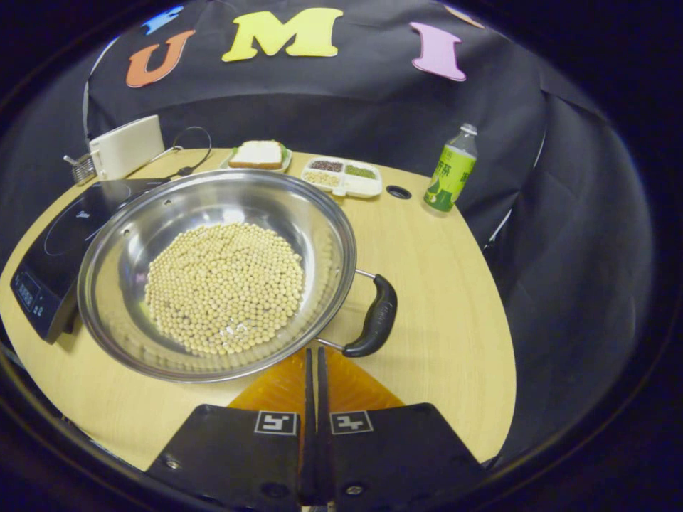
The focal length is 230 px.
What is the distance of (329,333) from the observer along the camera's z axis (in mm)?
210

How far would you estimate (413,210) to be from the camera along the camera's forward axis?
0.412m

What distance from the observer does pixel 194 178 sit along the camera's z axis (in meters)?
0.227

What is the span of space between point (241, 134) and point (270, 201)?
1.847 feet

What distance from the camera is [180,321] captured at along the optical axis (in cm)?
16.3

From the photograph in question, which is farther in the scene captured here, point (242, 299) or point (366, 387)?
point (242, 299)

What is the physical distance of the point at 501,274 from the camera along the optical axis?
689 mm

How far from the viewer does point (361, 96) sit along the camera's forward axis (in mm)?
511

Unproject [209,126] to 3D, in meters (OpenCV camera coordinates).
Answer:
(-0.417, -0.503, 0.549)

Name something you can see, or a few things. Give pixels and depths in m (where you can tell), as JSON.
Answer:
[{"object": "pot", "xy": [218, 274], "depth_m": 0.206}, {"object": "induction cooktop", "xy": [50, 249]}, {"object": "table", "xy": [444, 299], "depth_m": 0.261}]

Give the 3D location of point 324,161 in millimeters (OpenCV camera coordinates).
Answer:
(-33, -255, 498)

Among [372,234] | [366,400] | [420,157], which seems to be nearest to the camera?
[366,400]

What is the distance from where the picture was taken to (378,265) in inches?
11.31

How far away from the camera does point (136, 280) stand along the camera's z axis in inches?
6.77

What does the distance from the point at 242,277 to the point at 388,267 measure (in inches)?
6.90

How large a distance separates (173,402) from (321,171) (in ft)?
1.615

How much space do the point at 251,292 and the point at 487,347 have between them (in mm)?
279

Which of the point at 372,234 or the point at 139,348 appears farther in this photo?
the point at 372,234
